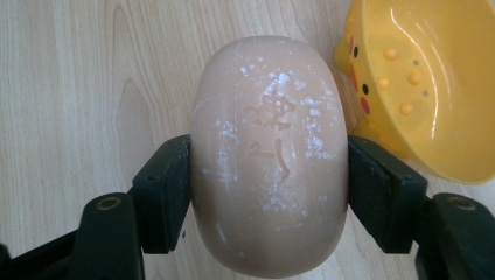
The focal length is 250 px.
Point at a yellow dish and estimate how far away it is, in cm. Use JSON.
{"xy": [415, 53], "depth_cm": 15.0}
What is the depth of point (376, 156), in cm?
7.8
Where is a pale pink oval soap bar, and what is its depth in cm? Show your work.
Pixel: (269, 135)
Endpoints: (192, 156), (347, 156)
Apparent size = 347 − 192 = 155 px
Physical size ≈ 5.2 cm
Distance = focal length × physical size / apparent size = 250 × 5.2 / 155 = 8.4 cm
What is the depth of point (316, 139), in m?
0.08
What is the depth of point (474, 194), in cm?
16.8
